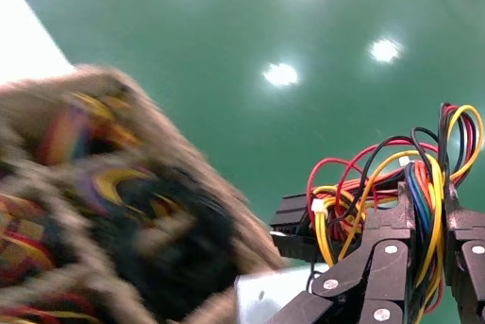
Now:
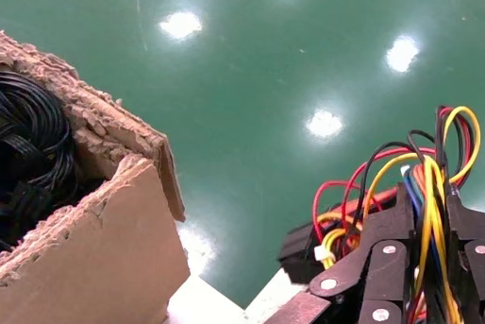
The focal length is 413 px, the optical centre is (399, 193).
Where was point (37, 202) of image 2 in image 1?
[197, 287]
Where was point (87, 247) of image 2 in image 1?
out of view
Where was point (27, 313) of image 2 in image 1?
out of view
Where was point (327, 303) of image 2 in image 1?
on the gripper
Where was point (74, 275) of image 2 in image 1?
out of view
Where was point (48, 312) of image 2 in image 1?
out of view
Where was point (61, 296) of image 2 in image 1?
out of view
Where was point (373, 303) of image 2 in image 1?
on the gripper
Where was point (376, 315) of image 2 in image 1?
on the gripper
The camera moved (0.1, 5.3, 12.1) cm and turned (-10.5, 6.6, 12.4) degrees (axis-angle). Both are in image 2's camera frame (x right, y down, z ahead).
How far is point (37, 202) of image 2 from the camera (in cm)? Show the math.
In image 1: (197, 287)
Lens distortion: too large to triangulate
Estimated depth ≈ 22.8 cm
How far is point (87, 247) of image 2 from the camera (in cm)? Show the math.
In image 1: out of view, so can't triangulate
Estimated depth ≈ 20.9 cm
